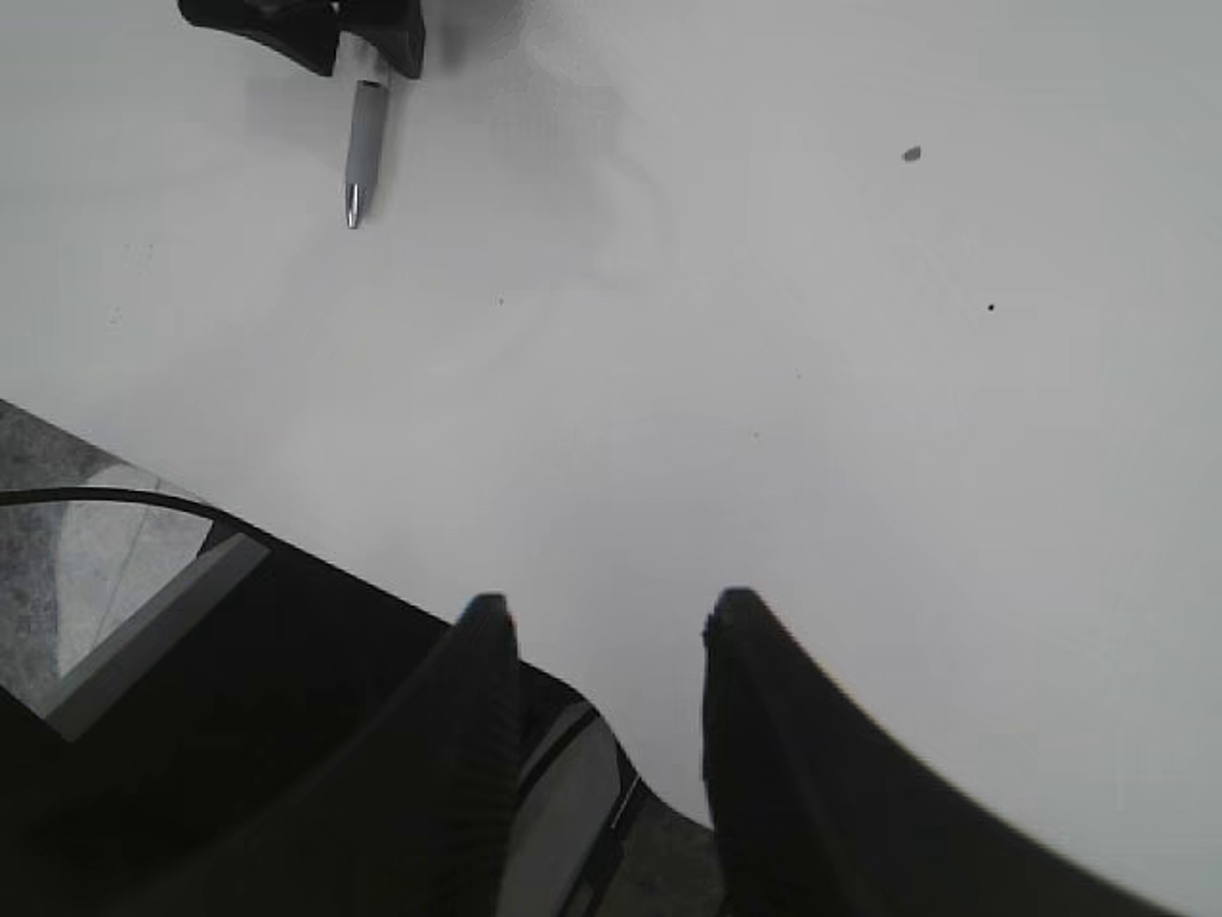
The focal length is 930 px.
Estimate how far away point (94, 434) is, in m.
0.39
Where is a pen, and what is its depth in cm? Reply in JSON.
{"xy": [371, 100], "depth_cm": 36.5}
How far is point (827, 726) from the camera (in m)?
0.08
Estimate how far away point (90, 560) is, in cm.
114.9
